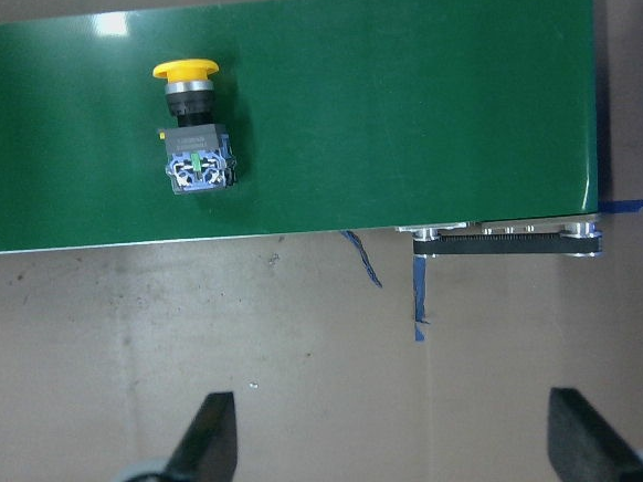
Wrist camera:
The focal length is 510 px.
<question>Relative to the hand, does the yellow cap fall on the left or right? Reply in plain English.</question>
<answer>Left, that's it.</answer>
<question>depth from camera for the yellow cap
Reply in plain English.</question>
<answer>Roughly 31.4 centimeters from the viewpoint.</answer>
